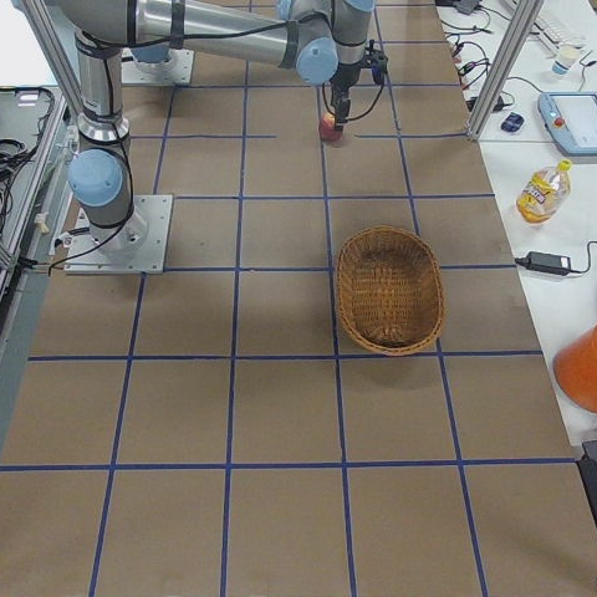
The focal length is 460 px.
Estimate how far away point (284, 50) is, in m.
0.815
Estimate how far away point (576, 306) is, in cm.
120.8
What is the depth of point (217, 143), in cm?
140.2
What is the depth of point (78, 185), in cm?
102.0
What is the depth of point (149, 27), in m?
0.745
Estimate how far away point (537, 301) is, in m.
1.216
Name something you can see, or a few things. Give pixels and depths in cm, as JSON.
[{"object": "paper cup", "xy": [561, 65], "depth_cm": 164.7}, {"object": "orange juice bottle", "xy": [545, 193], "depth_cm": 126.2}, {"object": "aluminium frame post", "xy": [522, 24], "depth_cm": 110.1}, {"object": "black power adapter", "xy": [555, 263], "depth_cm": 125.4}, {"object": "dark checkered pouch", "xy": [513, 122], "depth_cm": 152.0}]
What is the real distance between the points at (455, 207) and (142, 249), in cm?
85.8
